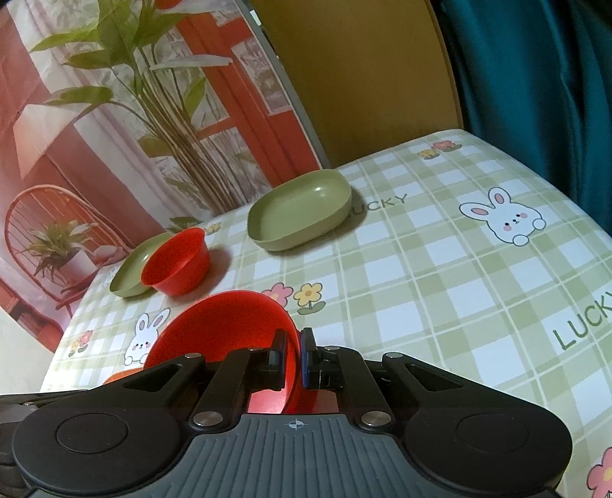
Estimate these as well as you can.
(1) Distance of the top red bowl near (225, 330) from camera < 3.2 in? Write 1 for yes and 0 for no.
Solution: 0
(2) Distance of pixel (382, 83) from camera < 40 in? Write 1 for yes and 0 for no.
Solution: 1
(3) Distance of pixel (63, 188) from camera < 40 in? Write 1 for yes and 0 for no.
Solution: 1
